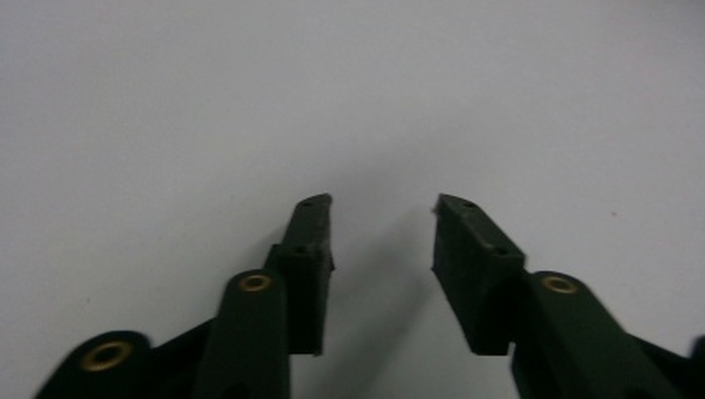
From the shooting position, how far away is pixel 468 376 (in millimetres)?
103

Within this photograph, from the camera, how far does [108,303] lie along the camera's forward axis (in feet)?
0.361

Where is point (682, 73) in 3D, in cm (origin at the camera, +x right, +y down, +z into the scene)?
(14.7, -5.6, 16.0)

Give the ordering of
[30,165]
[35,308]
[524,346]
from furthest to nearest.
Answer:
[30,165]
[35,308]
[524,346]

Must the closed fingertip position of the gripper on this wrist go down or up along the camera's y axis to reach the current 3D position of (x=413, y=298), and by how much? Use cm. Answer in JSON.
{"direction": "down", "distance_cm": 2.3}

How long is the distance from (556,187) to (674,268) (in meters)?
0.044

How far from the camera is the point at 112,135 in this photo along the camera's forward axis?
0.138 meters

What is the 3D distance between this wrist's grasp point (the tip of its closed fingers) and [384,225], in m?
0.010

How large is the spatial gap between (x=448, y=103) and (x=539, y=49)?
58mm

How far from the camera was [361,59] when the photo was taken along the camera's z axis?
159 mm

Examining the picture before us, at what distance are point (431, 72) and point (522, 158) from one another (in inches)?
2.12

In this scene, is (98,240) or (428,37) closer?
(98,240)

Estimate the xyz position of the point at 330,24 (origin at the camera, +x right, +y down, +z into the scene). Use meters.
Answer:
(-0.011, -0.083, 0.170)

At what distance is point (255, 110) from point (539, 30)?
5.44 inches

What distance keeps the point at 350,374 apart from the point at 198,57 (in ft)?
0.467

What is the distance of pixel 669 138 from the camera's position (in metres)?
0.143

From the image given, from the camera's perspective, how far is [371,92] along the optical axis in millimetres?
151

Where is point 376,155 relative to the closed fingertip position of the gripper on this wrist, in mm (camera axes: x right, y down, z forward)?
(-1, -24, 23)

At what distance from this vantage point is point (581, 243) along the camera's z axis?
123 mm

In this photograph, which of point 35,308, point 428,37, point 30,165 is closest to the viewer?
point 35,308

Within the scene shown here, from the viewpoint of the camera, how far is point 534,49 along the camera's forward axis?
0.542 feet

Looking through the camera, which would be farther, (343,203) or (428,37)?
(428,37)

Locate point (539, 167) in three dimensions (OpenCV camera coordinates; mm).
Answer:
(71, -12, 136)

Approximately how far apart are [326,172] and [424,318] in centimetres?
6.0

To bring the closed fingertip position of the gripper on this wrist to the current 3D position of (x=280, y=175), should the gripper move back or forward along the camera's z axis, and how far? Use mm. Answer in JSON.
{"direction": "forward", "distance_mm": 18}

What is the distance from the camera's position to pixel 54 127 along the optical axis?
139 mm

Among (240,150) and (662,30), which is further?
(662,30)
